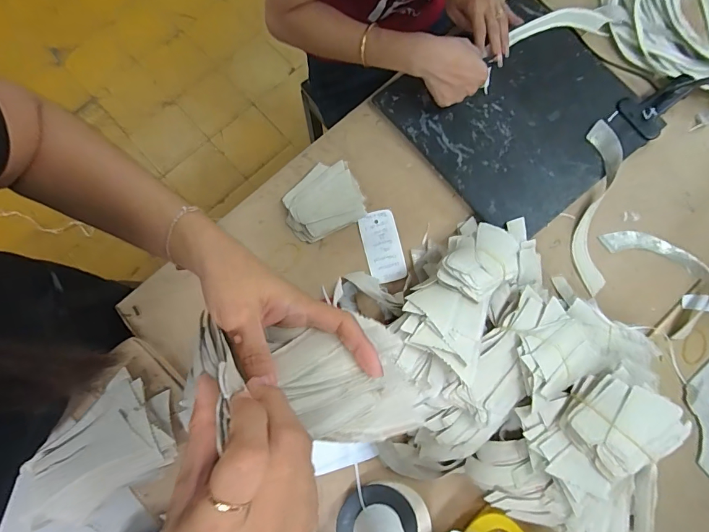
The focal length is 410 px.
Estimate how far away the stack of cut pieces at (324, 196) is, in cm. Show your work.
Endpoints: (286, 222), (360, 187)
Real size: about 11.6 cm
Size in the image = sqrt((360 - 286)^2 + (222 - 187)^2) = 82 px
Distance from the camera = focal length * real size / size in the image = 410 * 11.6 / 82 = 58.0 cm
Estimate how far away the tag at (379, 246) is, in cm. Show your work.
Endpoints: (373, 211), (391, 282)
Real size: about 10.6 cm
Size in the image = sqrt((391 - 373)^2 + (282 - 211)^2) = 73 px
Distance from the camera = focal length * real size / size in the image = 410 * 10.6 / 73 = 59.5 cm
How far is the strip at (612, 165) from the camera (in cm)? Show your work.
Endpoints: (607, 124), (585, 288)
Real size: about 23.7 cm
Size in the image = sqrt((607 - 585)^2 + (288 - 124)^2) = 165 px
Distance from the camera = focal length * real size / size in the image = 410 * 23.7 / 165 = 58.9 cm
